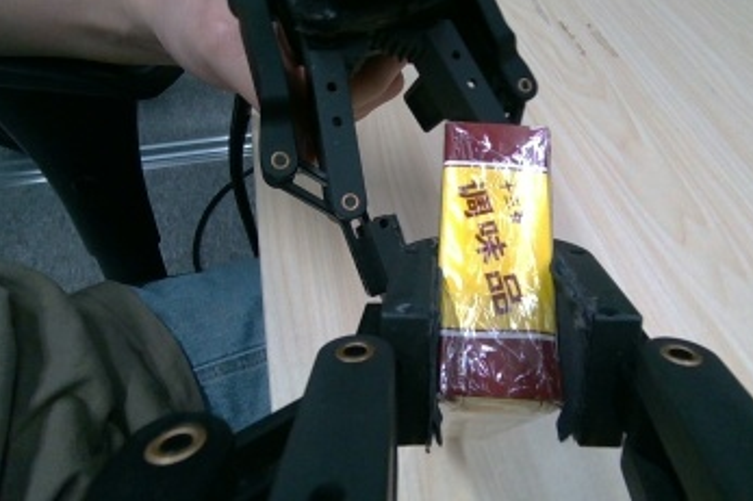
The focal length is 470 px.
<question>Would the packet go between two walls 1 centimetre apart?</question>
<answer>nope</answer>
